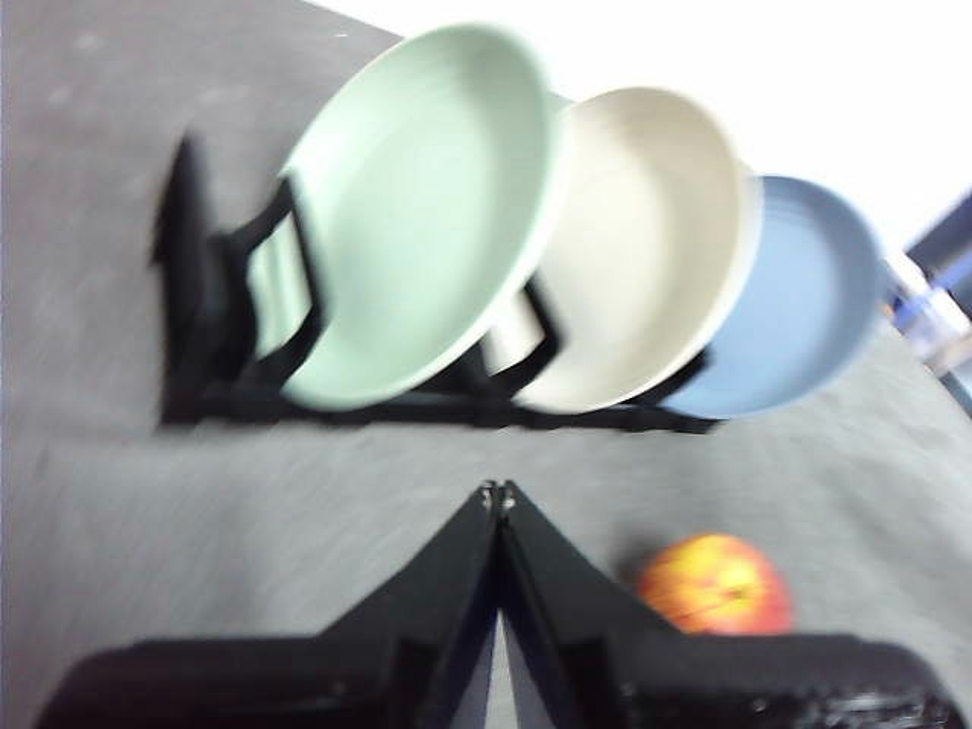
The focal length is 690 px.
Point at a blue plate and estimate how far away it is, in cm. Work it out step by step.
Position in the image: (801, 319)
Edge pixels: (746, 415), (840, 201)
Span in the image = sqrt((840 - 746)^2 + (415 - 201)^2) = 234 px
Real span: about 17.3 cm
Depth = focal length * real span / span in the image = 690 * 17.3 / 234 = 51.0 cm
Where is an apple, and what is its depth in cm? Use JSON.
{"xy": [710, 583], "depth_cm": 35.0}
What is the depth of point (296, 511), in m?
0.322
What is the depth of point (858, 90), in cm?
103.3
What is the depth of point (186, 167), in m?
0.323
